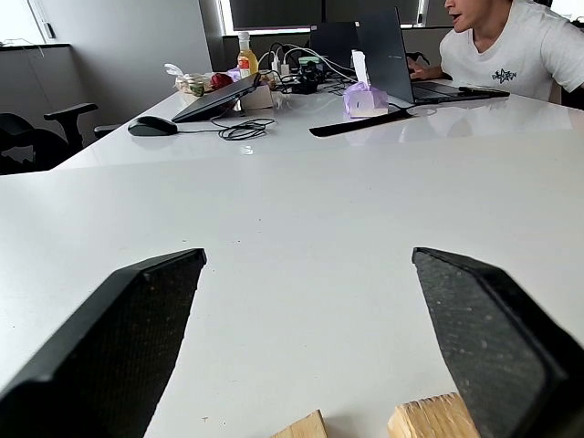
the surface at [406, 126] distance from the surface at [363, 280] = 496 millimeters.
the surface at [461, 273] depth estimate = 70 millimeters.
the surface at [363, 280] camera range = 236 millimeters.
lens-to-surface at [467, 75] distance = 972 millimeters.
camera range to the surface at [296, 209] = 336 millimeters.
